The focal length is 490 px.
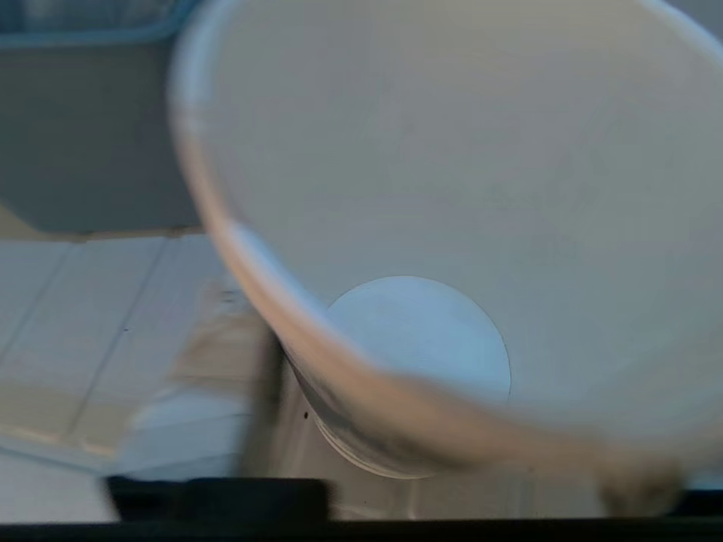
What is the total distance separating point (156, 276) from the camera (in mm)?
266

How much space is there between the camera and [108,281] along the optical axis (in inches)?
10.06

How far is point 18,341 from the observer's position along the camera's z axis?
0.231 m

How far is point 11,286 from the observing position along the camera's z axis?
23.4 centimetres

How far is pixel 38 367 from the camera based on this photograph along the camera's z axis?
0.233 m

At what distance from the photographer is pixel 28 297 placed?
0.233m

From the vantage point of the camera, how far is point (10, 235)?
0.807ft

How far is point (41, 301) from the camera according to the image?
235 mm

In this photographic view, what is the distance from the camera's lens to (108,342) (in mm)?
248
